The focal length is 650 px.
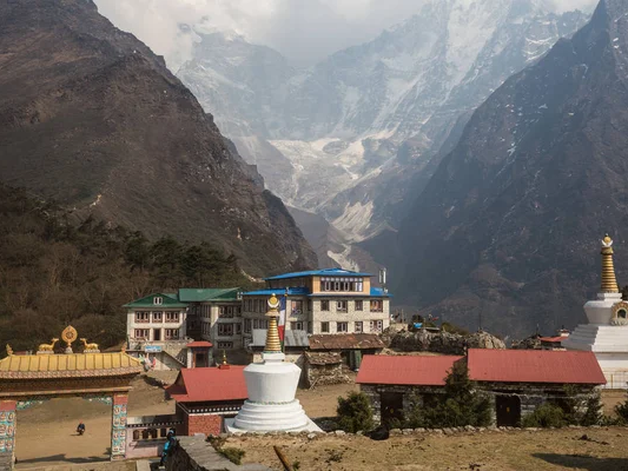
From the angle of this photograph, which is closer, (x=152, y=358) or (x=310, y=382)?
(x=310, y=382)

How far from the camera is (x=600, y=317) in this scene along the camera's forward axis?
38896mm

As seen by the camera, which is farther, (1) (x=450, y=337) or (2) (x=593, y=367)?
(1) (x=450, y=337)

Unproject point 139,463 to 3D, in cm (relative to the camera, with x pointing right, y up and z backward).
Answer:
(-714, -934, -2689)

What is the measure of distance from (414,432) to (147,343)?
47004 millimetres

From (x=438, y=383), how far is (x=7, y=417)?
18.0 meters

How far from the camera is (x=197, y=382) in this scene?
96.9 feet

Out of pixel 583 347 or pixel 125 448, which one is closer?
pixel 125 448

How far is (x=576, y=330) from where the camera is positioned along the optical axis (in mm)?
40252

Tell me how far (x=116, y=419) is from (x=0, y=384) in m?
4.87

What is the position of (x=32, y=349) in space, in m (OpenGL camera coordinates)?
(-26.09, -10.54, -61.01)

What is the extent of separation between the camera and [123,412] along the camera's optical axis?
93.1 ft

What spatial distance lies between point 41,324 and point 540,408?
52950mm

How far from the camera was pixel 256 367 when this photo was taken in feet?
80.0

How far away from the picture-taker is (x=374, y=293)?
64612mm

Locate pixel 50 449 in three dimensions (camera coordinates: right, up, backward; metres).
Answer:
(-13.44, -10.90, -33.53)

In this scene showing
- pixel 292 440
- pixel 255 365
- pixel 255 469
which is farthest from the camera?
pixel 255 365

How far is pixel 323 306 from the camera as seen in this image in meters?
61.2

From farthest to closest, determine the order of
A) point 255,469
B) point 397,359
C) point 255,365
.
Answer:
1. point 397,359
2. point 255,365
3. point 255,469

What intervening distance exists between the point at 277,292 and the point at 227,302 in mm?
9575

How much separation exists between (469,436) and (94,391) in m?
15.9

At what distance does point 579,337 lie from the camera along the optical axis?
129 ft

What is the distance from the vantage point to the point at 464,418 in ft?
82.5
